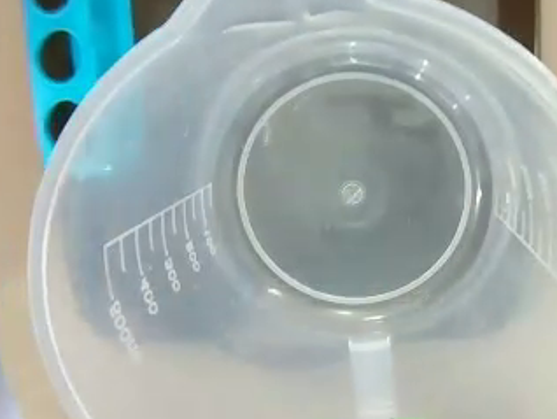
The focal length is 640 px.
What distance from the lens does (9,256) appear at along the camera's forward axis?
430 mm

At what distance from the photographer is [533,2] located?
30.8 cm

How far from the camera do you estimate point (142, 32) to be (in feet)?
1.198

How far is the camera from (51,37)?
31.9 cm

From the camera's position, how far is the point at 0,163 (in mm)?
408

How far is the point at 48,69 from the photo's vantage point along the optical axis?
324 millimetres

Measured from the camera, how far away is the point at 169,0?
358 millimetres

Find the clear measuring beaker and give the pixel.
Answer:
(345, 211)

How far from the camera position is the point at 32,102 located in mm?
392
